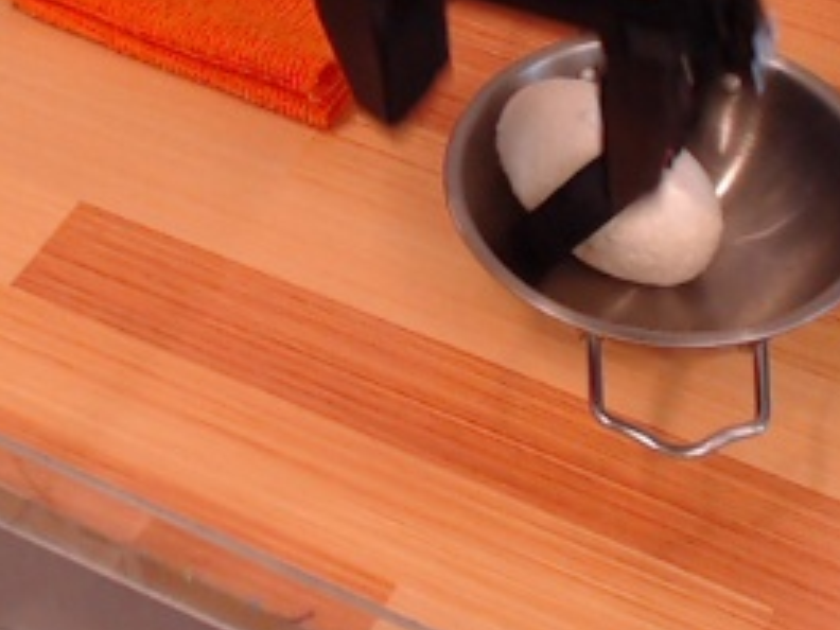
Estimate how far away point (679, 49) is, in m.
0.35
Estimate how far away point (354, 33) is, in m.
0.40
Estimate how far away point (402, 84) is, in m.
0.41
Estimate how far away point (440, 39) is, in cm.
42.4
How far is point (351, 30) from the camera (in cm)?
39.6
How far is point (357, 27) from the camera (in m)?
0.39
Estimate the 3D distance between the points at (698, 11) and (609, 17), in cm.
2.0
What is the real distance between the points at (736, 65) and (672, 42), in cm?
1.5
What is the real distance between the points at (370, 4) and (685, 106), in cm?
6.7
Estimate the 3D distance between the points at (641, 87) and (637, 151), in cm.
1.9
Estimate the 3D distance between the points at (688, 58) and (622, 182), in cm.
3.8
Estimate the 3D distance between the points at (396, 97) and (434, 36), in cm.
1.8
